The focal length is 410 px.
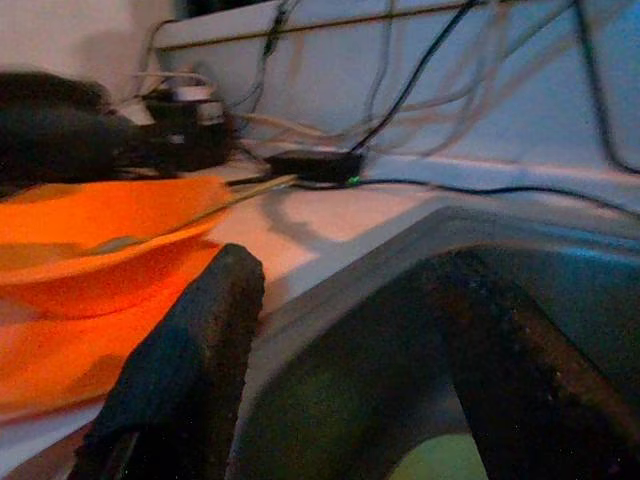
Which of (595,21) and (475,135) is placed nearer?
(595,21)

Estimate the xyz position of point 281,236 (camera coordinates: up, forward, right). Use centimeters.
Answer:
(-0.4, 38.2, -3.2)

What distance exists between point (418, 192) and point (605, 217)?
0.605ft

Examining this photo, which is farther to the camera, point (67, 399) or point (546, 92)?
point (546, 92)

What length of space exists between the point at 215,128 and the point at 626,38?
0.54 metres

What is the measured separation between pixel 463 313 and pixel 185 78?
75.2 centimetres

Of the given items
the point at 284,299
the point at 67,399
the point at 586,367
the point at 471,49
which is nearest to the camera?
the point at 586,367

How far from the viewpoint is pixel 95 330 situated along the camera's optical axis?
0.24 metres

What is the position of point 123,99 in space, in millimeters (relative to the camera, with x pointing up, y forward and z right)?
(244, 731, -352)

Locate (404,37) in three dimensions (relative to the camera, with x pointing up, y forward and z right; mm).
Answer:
(216, 440, 99)

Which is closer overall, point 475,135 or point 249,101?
point 475,135

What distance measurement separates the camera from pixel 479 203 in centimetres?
42.0

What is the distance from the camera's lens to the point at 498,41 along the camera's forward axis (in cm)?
38.9

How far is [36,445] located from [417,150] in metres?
0.45

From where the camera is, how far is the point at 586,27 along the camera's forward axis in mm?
340

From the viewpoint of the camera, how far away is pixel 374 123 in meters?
0.50

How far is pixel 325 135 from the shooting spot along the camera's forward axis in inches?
22.15

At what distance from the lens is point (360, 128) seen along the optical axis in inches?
20.45

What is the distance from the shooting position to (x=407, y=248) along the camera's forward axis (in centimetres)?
34.3

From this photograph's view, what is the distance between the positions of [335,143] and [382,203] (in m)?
0.15

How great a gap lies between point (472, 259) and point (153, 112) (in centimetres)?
65.4

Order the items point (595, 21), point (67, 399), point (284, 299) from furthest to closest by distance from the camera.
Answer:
point (595, 21)
point (284, 299)
point (67, 399)

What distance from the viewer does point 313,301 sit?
27.4 cm
